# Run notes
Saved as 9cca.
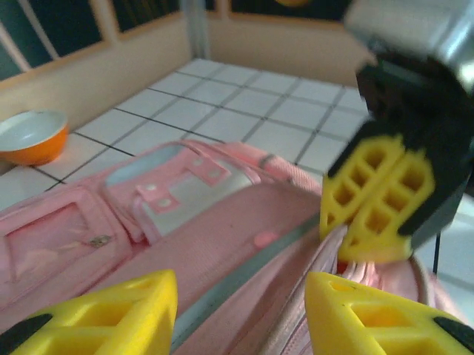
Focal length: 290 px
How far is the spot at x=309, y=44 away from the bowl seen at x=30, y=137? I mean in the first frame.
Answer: Taking depth into account, the spot at x=309, y=44 and the bowl seen at x=30, y=137 are 0.597 m apart.
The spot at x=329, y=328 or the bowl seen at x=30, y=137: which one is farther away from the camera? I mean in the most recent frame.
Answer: Comparing the spot at x=329, y=328 with the bowl seen at x=30, y=137, the object at greater depth is the bowl seen at x=30, y=137.
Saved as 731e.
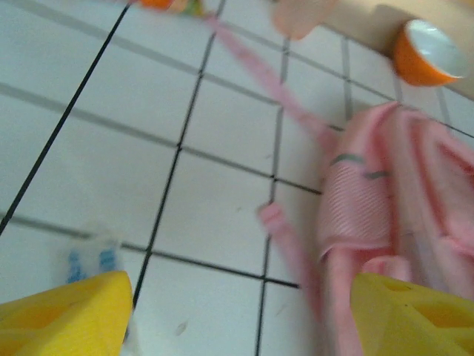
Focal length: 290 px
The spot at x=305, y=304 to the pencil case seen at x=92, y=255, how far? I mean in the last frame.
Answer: In the real scene, the spot at x=305, y=304 and the pencil case seen at x=92, y=255 are separated by 0.179 m, point to point.
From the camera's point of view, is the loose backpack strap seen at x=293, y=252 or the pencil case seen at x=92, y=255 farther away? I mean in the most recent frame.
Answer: Between the pencil case seen at x=92, y=255 and the loose backpack strap seen at x=293, y=252, the greater distance from the camera belongs to the loose backpack strap.
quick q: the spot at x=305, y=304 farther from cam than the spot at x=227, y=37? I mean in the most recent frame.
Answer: Nope
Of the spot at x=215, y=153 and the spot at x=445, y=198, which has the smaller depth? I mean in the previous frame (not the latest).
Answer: Of the spot at x=445, y=198 and the spot at x=215, y=153, the one nearer the lens is the spot at x=445, y=198.
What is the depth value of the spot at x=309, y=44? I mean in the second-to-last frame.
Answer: The distance between the lens and the spot at x=309, y=44 is 0.669 m.
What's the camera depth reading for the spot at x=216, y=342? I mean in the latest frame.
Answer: The camera sees the spot at x=216, y=342 at a depth of 0.217 m.
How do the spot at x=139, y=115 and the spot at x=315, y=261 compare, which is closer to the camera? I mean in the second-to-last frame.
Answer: Between the spot at x=139, y=115 and the spot at x=315, y=261, the lens is nearest to the spot at x=315, y=261.
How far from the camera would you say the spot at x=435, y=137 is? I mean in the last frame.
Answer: The range from the camera to the spot at x=435, y=137 is 0.291 m.
